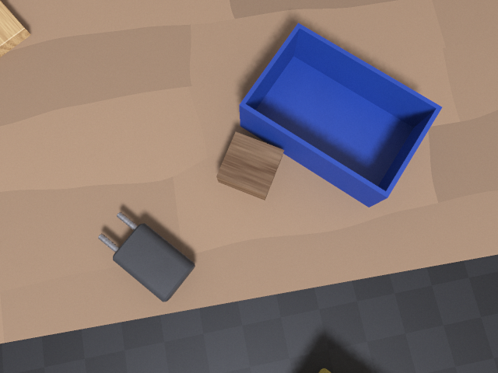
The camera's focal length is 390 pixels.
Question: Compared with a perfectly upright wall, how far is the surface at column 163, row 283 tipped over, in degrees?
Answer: 90

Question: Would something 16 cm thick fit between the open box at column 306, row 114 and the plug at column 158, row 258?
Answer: no

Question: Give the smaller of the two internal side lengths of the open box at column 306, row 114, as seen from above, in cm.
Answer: 7

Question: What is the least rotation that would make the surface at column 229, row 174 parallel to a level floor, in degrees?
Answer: 0

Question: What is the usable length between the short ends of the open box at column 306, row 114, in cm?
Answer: 11

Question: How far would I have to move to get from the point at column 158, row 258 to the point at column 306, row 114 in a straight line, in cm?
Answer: 15

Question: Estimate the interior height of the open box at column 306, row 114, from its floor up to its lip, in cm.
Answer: 4

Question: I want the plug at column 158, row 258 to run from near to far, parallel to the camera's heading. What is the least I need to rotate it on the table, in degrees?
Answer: 53

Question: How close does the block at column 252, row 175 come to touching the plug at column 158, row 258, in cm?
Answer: 5

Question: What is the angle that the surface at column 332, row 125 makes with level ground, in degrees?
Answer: 0

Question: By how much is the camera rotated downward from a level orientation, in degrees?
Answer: 78

